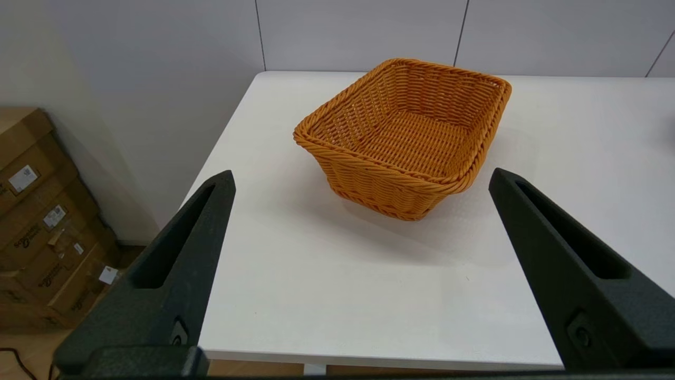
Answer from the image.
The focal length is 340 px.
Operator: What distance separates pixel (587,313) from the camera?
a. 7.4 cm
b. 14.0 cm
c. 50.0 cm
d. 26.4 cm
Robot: a.
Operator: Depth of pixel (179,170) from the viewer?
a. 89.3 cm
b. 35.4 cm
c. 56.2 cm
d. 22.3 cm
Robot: a.
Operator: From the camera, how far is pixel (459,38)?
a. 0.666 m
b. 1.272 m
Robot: a.
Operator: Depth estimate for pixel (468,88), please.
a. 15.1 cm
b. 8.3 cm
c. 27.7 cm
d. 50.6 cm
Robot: d.
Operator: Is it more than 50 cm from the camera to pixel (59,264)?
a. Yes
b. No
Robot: a.
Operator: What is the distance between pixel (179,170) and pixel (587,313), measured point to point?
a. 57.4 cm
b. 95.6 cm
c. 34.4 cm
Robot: b.
